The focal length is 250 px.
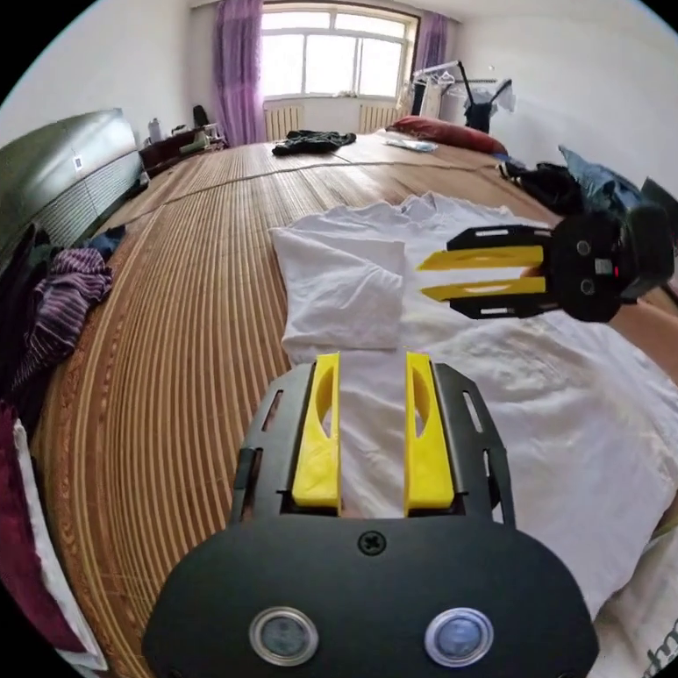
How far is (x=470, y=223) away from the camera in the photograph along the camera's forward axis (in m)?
0.917

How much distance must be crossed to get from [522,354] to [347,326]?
43.0 cm

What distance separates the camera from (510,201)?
3.828ft

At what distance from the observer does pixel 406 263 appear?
2.342 feet

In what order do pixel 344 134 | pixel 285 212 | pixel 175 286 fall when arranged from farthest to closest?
1. pixel 344 134
2. pixel 285 212
3. pixel 175 286

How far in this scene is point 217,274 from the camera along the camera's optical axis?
71.3cm

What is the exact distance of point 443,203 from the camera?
0.998 m

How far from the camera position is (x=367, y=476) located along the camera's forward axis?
36.2 centimetres

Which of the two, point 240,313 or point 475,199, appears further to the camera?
point 475,199

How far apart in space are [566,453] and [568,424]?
0.072 meters

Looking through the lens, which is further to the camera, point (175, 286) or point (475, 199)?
point (475, 199)

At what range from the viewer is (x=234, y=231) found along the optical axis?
0.880 m

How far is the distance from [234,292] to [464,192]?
133.4 centimetres

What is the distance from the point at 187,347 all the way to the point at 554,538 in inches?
34.75

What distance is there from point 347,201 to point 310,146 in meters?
1.248

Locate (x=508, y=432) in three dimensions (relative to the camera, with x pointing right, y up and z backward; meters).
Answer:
(0.323, -0.179, -0.378)

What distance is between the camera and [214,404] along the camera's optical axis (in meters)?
0.451

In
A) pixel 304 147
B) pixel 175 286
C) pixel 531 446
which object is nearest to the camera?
pixel 531 446

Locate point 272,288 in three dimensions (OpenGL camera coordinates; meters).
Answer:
(-0.186, 0.142, -0.670)

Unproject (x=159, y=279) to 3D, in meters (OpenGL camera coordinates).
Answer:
(-0.627, 0.212, -0.726)

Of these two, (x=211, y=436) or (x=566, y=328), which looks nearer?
(x=211, y=436)

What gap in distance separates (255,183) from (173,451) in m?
1.407

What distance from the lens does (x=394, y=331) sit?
53.3cm
